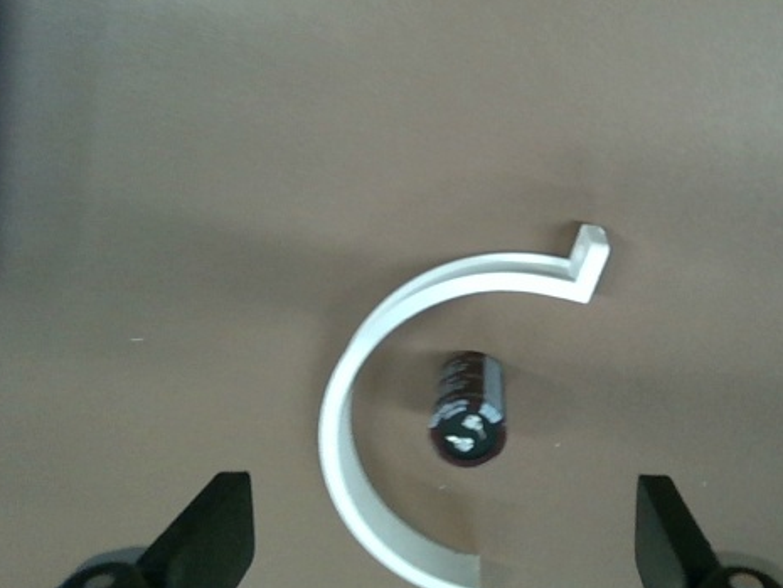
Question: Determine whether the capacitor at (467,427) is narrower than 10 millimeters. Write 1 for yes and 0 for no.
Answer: 0

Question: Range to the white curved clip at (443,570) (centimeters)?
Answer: 30.0 centimeters.

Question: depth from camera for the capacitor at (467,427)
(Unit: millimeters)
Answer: 241 millimeters.

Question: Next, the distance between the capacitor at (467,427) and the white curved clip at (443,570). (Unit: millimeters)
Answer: 101 millimeters.

